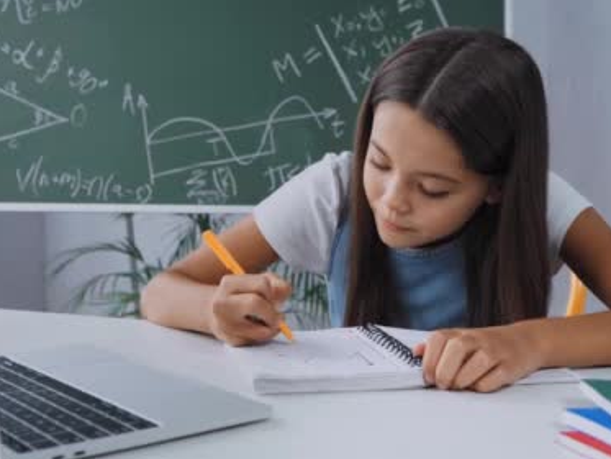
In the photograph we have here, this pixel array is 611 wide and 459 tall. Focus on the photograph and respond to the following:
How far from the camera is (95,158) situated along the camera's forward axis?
2.24 meters

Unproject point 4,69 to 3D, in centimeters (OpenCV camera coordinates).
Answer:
(-79, -42, 232)

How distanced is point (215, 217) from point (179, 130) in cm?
54

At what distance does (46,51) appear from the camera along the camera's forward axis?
229 centimetres

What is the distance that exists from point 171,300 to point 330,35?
1.09 metres

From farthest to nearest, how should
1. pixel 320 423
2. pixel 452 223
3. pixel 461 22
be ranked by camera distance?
1. pixel 461 22
2. pixel 452 223
3. pixel 320 423

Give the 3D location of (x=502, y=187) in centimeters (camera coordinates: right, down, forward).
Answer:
(28, -6, 128)

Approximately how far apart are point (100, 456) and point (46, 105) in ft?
5.85

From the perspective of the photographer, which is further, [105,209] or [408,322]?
[105,209]

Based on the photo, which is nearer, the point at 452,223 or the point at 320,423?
the point at 320,423

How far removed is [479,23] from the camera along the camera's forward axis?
203 centimetres

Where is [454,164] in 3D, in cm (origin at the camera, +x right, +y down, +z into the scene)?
(20, -9, 119)

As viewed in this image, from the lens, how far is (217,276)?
1.40 metres

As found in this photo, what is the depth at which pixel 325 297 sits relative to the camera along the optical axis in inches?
101

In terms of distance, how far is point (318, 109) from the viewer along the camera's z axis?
83.3 inches

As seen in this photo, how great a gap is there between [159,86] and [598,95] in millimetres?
1040

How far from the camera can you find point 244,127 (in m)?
2.15

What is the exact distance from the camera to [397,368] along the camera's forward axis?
906mm

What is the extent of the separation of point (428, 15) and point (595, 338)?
1221mm

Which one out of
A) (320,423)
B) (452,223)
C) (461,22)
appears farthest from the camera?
(461,22)

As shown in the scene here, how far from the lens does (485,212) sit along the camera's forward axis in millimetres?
1389

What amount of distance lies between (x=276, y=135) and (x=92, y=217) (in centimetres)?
102

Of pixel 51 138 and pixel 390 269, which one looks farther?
pixel 51 138
